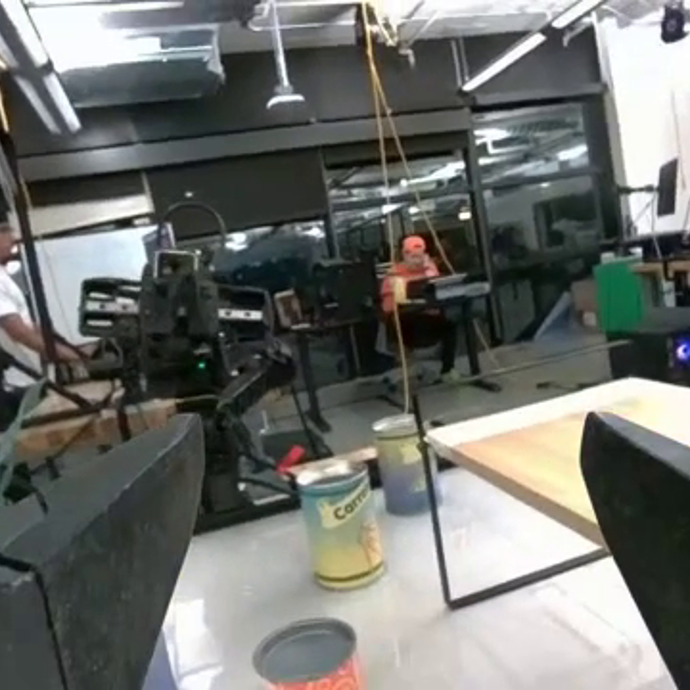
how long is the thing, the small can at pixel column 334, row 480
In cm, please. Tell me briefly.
11.4 cm.

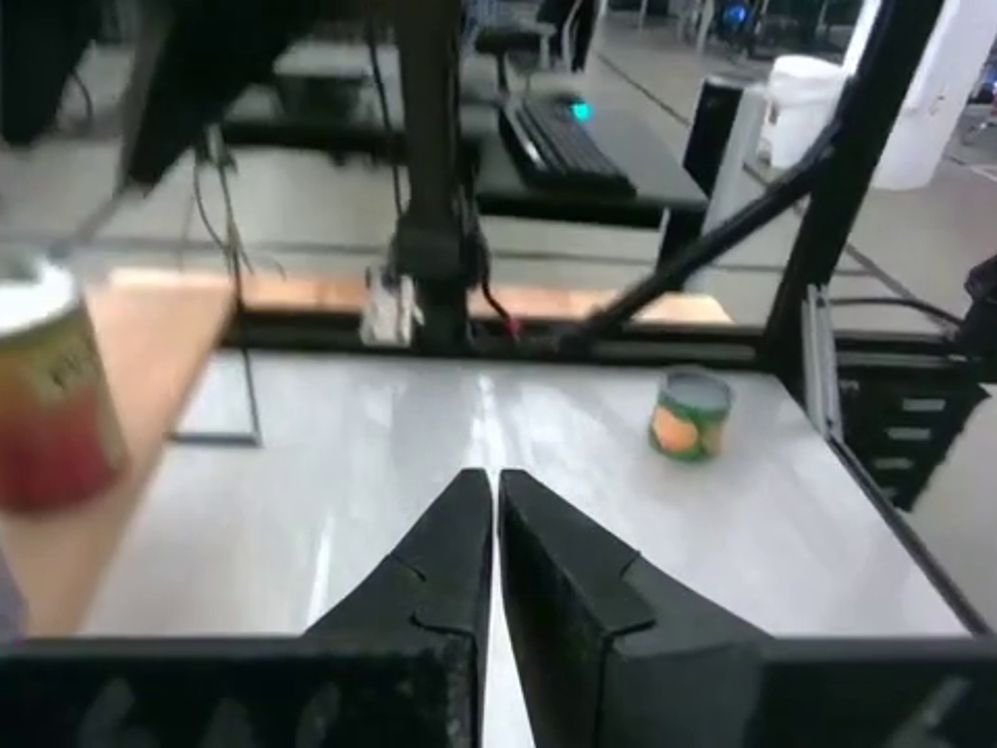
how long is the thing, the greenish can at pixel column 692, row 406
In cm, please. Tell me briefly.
8.2 cm.

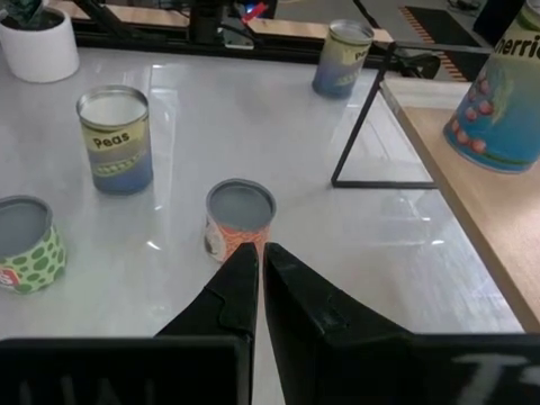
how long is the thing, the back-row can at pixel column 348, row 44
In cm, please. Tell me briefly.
11.2 cm.

